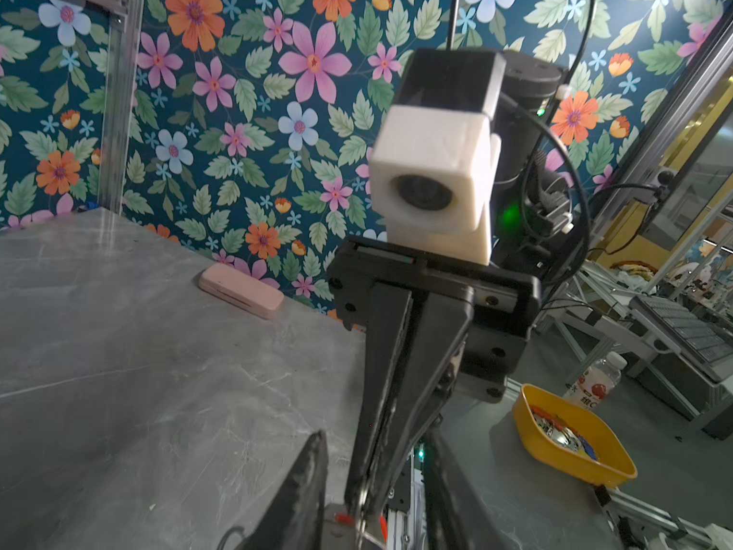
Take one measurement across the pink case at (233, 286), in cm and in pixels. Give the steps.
True size ≈ 16.9 cm
Endpoints: (202, 271), (279, 308)
Apparent size = √((279 − 202)² + (308 − 271)²) = 85 px
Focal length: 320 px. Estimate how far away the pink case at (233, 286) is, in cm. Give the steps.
Distance from the camera = focal length × true size / apparent size = 320 × 16.9 / 85 = 63.6 cm
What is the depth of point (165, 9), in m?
0.63
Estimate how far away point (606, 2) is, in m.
0.55
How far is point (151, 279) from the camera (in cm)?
62.2
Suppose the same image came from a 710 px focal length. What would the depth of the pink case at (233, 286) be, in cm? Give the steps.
Distance from the camera = focal length × true size / apparent size = 710 × 16.9 / 85 = 141.2 cm
